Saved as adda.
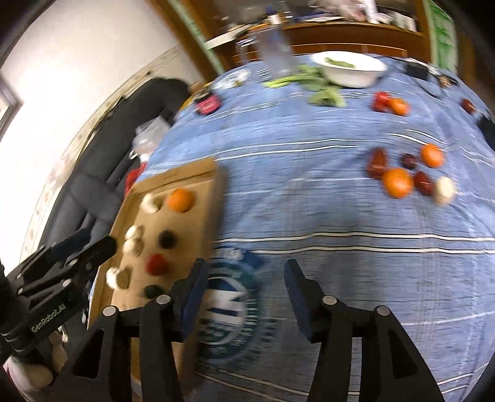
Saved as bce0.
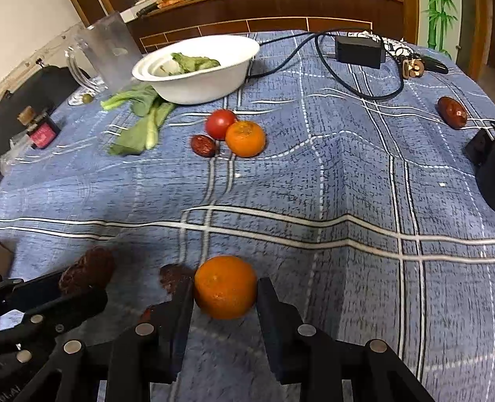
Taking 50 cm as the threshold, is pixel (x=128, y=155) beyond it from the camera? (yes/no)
no
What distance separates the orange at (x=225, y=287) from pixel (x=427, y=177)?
18.0 cm
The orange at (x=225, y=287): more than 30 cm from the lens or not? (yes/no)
no
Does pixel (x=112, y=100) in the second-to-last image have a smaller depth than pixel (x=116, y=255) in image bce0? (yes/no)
no
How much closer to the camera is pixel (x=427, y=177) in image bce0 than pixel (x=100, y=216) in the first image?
68.8 cm
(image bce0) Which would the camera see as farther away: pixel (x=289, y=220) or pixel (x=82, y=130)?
pixel (x=82, y=130)
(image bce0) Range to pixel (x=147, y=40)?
86.3 cm
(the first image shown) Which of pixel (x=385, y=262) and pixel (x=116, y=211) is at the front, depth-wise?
pixel (x=385, y=262)
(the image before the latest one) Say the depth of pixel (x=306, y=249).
17.8 cm
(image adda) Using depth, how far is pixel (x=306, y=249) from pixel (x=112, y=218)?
107.8 cm
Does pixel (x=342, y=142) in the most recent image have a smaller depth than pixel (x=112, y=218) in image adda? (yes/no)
yes
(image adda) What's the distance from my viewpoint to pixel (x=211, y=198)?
22.2 cm
